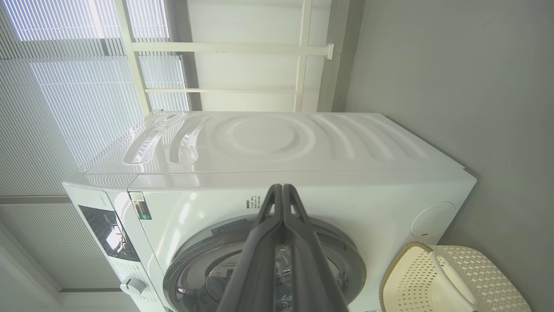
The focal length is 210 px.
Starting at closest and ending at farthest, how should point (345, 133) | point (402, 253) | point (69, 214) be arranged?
point (402, 253) < point (345, 133) < point (69, 214)

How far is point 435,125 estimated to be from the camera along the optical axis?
579 millimetres

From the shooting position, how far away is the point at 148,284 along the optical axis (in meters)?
0.572

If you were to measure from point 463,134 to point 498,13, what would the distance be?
9.95 inches

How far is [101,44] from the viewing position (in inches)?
47.12

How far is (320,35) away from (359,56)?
1.202 feet

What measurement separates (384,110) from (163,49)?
115.4cm

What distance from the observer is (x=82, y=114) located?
1381 millimetres

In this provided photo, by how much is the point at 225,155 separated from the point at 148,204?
0.605ft

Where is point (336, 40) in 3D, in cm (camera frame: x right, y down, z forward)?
(33.1, -70.6, 112.0)

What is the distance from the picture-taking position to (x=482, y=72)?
438 millimetres

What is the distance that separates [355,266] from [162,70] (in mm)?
1423

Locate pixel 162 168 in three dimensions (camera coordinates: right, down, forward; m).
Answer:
(-0.238, -0.008, 0.452)

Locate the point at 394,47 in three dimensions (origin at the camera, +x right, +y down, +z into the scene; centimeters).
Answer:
(43.7, -44.9, 74.9)

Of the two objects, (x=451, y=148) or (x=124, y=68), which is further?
(x=124, y=68)

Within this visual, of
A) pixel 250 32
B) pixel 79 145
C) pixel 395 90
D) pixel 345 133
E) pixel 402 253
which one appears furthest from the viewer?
pixel 79 145

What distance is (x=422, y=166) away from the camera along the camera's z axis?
18.73 inches

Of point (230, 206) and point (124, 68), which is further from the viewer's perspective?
point (124, 68)

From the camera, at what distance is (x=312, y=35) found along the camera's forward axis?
1.243 m

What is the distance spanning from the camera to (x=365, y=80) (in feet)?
3.179

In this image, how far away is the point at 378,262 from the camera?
555 millimetres

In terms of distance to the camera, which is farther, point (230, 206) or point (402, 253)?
point (402, 253)

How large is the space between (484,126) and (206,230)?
0.633 meters
